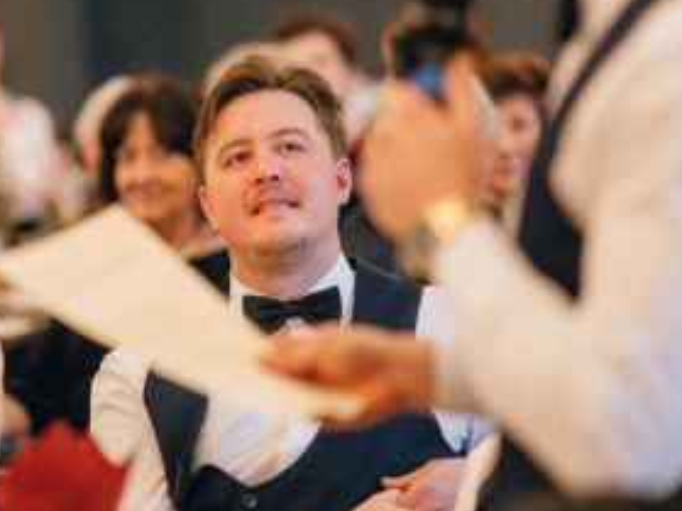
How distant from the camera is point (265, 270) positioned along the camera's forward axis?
17.5 feet

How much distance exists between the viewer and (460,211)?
287 centimetres

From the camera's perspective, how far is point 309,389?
9.82ft

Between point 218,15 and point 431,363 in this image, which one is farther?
point 218,15

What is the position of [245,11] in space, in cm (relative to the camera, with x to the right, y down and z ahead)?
(-37, -96, 1434)

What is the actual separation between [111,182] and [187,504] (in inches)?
110

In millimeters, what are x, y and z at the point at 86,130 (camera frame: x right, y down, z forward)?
(-768, -376, 11000)

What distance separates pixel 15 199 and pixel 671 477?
28.4 ft

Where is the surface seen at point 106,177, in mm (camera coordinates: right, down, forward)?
(-508, -169, 7885)

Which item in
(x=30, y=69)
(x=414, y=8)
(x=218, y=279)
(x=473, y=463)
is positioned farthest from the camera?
(x=30, y=69)

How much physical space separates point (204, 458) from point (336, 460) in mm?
189

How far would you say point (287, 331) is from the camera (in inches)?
209

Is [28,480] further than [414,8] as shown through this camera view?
No

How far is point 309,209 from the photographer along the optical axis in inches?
208

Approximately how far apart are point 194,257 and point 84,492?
3.36 metres

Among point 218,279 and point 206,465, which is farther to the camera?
point 218,279

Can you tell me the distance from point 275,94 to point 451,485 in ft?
2.50

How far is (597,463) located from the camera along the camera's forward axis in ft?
8.73

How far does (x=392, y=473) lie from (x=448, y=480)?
23cm

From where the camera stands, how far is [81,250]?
10.7 feet

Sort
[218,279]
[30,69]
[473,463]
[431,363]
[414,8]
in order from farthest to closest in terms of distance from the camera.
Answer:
[30,69] > [414,8] > [218,279] > [473,463] > [431,363]

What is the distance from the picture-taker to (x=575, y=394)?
8.67ft

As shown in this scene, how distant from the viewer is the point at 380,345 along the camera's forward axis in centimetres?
298
